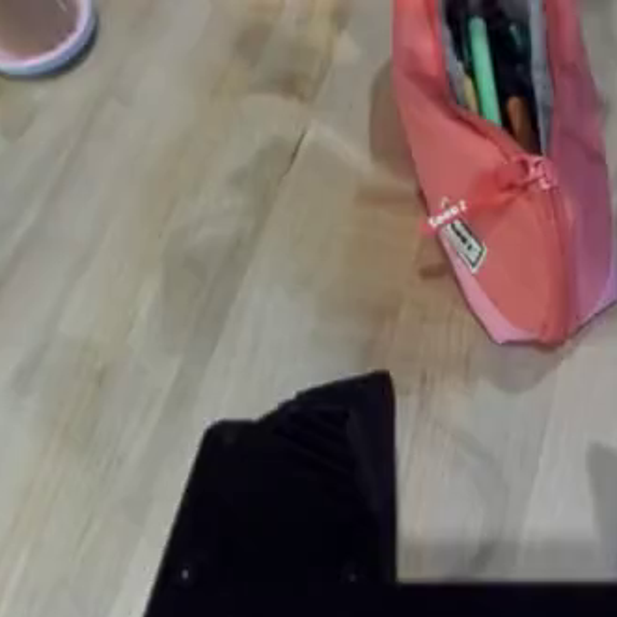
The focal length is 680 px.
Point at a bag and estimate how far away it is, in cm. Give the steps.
Position in the image: (519, 204)
Edges: (420, 179), (605, 156)
Size in pixels = √((605 − 420)² + (179 − 156)²) = 186 px
Real size ≈ 9.1 cm
Depth = focal length × real size ÷ size in pixels = 680 × 9.1 ÷ 186 = 33.3 cm
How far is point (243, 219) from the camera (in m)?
0.403
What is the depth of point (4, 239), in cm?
40.6
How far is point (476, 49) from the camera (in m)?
0.378
